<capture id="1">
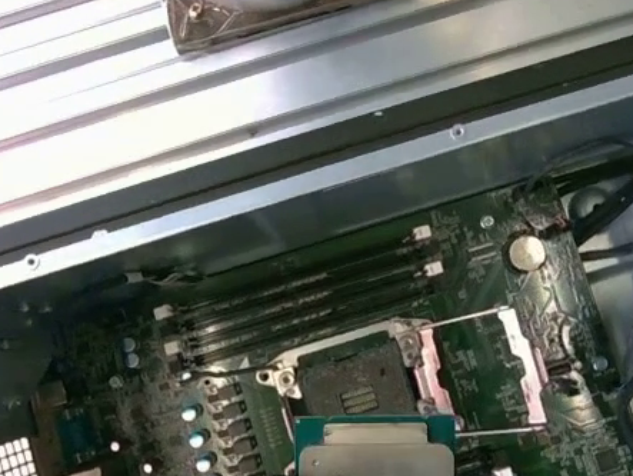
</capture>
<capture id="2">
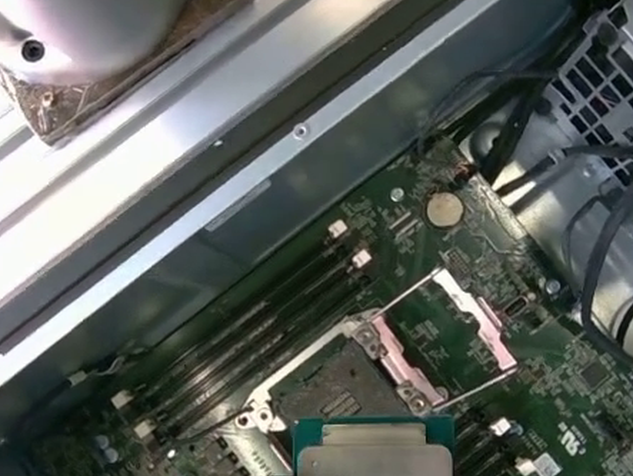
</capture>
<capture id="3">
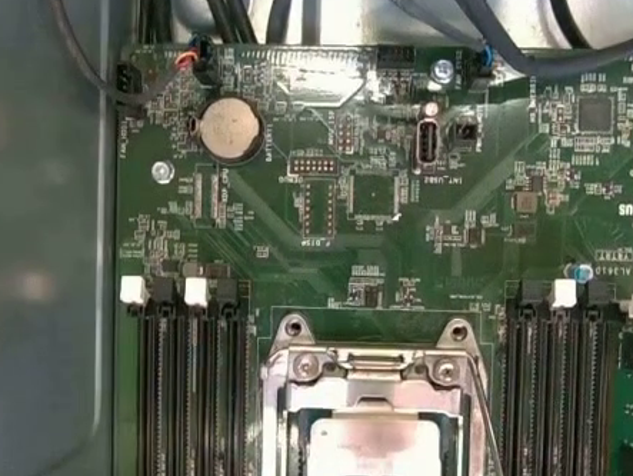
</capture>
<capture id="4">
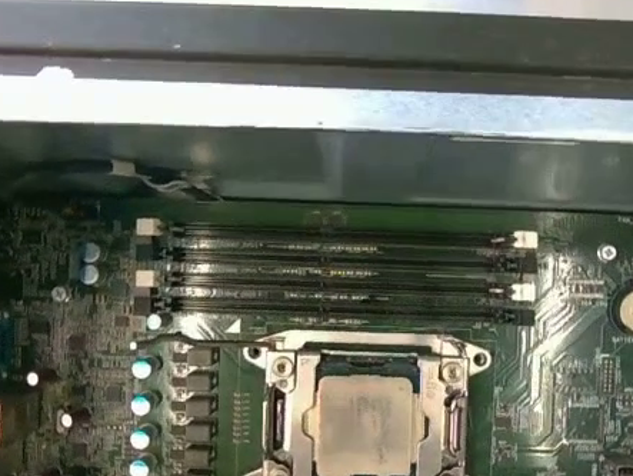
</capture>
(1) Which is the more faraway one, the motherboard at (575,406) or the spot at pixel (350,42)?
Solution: The motherboard at (575,406).
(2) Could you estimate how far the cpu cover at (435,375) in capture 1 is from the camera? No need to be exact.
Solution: Approximately 30 cm.
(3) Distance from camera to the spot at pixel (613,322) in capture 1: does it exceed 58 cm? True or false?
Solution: False.
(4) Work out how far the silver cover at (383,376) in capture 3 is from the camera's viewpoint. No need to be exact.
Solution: Approximately 18 cm.
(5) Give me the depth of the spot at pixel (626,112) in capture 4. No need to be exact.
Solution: Approximately 9 cm.
